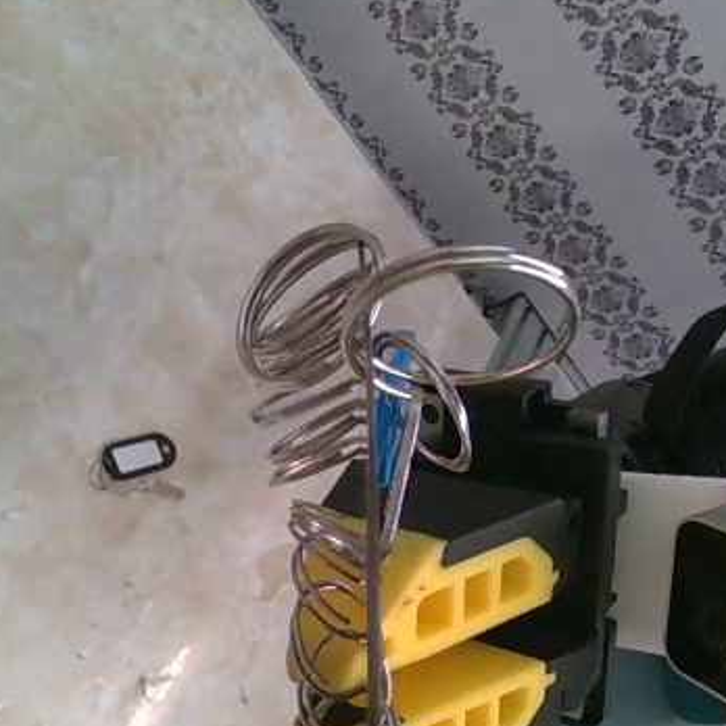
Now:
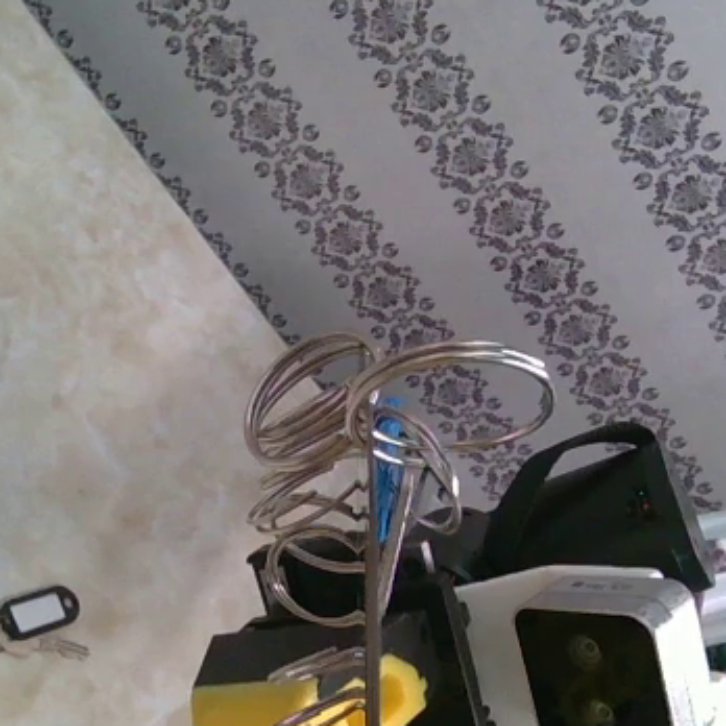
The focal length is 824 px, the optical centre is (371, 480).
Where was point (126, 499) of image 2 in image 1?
[225, 354]
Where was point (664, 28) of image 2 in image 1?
out of view
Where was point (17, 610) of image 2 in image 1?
[118, 453]
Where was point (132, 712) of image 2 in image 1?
[225, 551]
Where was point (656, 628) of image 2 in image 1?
moved
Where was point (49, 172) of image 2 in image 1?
[153, 24]
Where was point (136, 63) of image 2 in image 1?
out of view
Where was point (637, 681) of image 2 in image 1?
moved
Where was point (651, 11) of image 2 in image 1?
out of view
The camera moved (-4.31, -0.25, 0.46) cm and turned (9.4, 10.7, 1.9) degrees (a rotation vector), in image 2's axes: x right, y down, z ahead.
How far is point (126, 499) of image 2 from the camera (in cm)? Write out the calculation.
In image 1: (225, 354)
Lens distortion: small
Corrected for the turn = (225, 354) rotated by (-9.4, -10.7, -1.9) degrees = (59, 495)
Shift in x = 59 - 126 = -67 px
Pixels from centre = 59 - 371 = -312 px
Depth = (focal length * move right - pixels from centre * move ahead) / shift = (824 * (-4.31) - (-312) * 0.46) / (-67) = (-3551.44 - (-143.52)) / (-67) = -3407.92 / (-67) = 50.9 cm
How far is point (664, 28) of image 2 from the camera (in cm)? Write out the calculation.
In image 1: out of view, so can't triangulate
Depth by eye ~ 59.0 cm
